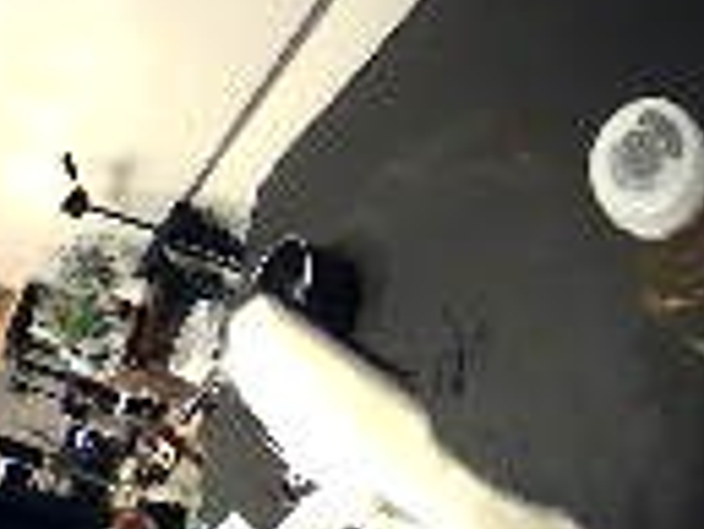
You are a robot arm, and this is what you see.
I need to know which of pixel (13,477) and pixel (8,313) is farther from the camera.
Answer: pixel (13,477)
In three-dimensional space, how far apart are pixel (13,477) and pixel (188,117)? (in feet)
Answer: 13.7 feet
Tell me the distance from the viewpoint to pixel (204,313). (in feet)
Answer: 4.7 feet
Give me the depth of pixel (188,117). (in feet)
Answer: 3.2 feet
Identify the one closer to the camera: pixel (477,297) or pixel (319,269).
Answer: pixel (477,297)
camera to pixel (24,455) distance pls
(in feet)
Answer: 10.5 feet
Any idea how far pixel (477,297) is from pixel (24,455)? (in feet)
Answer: 15.0 feet
